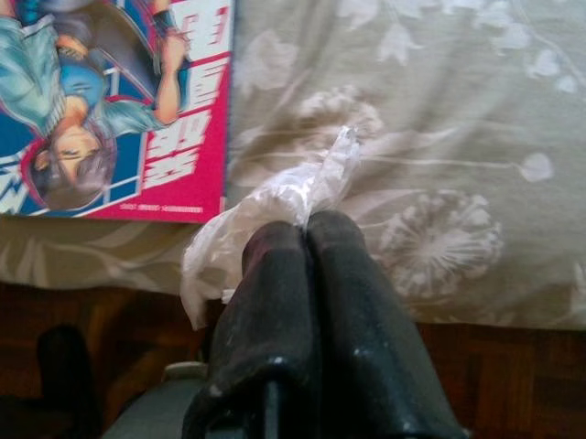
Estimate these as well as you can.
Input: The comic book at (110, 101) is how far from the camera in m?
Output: 0.230 meters
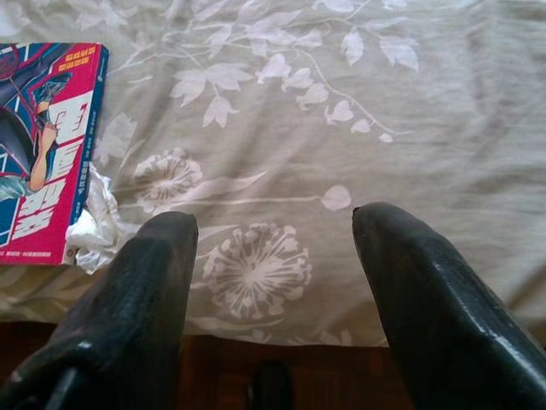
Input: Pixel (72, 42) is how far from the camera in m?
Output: 0.340 meters
